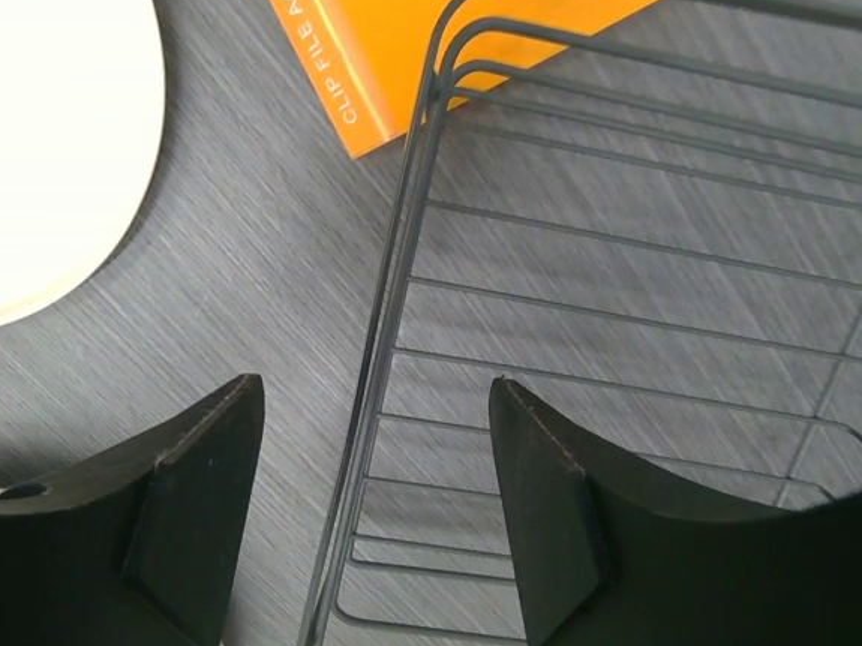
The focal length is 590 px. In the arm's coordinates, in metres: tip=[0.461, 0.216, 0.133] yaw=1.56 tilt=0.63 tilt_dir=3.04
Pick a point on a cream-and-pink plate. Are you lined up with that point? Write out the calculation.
Cream-and-pink plate: pixel (33, 74)
Spot straight below the gripper: (361, 293)
Gap right in the image ≈ -0.123 m
Gap up in the image ≈ 0.088 m
Image right, in the arm's axes = (cos(yaw), sin(yaw)) = (cos(1.56), sin(1.56)) = (0.011, 1.000)
Image up, in the arm's axes = (-sin(yaw), cos(yaw)) = (-1.000, 0.011)
Move = gap right × image right + gap up × image up = -0.123 × (0.011, 1.000) + 0.088 × (-1.000, 0.011) = (-0.089, -0.122) m
New position = tip + move = (0.461, 0.216) + (-0.089, -0.122) = (0.372, 0.094) m
Length of the move = √((-0.089)² + (-0.122)²) = 0.151 m
Lined up (within 0.02 m)? 0.151 ≥ 0.02, so no
